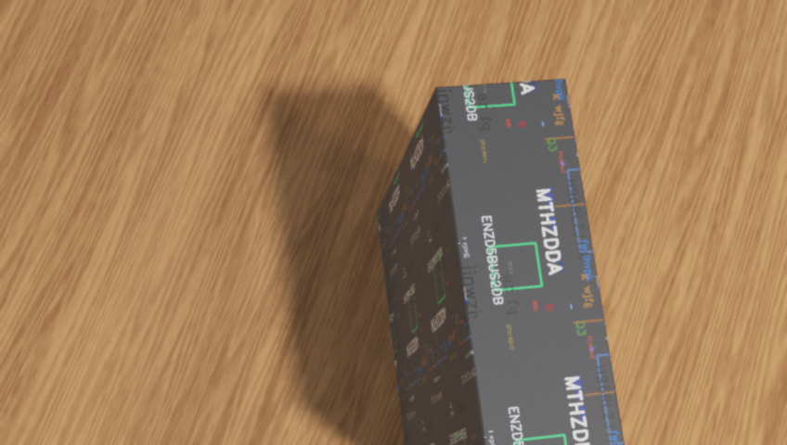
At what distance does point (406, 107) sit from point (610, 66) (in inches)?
5.38

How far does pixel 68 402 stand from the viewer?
704 millimetres

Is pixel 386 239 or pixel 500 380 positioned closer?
pixel 500 380

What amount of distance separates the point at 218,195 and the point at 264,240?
0.039 m

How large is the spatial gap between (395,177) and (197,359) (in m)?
0.161

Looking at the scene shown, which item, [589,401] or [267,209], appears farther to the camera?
[267,209]

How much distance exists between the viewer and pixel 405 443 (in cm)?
72.1

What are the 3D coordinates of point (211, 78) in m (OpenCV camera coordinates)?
(-0.112, -0.088, 0.764)

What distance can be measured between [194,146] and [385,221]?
0.127 m

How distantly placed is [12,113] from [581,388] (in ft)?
1.308

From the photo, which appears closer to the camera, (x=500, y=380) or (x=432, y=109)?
(x=500, y=380)

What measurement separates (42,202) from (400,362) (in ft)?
0.754

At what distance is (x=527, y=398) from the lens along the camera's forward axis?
1.704ft

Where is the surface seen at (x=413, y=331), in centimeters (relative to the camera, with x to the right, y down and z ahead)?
(1.1, 5.8, 66.0)

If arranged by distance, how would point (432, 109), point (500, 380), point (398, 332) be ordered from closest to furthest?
point (500, 380), point (432, 109), point (398, 332)

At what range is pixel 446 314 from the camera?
0.567 meters

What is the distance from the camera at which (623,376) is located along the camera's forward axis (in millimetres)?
751

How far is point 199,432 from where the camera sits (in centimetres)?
71.0

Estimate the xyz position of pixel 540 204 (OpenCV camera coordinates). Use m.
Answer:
(0.064, -0.008, 0.542)

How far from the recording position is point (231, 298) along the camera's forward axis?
731mm

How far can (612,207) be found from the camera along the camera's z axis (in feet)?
2.551

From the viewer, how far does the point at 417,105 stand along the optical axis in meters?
0.777

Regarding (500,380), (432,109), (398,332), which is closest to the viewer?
(500,380)
